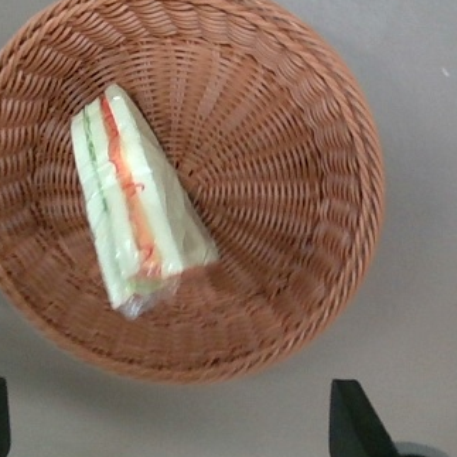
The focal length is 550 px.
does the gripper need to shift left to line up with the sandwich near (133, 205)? yes
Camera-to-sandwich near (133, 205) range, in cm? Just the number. 33.6
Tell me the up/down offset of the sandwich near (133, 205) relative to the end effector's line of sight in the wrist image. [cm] 2.6 up
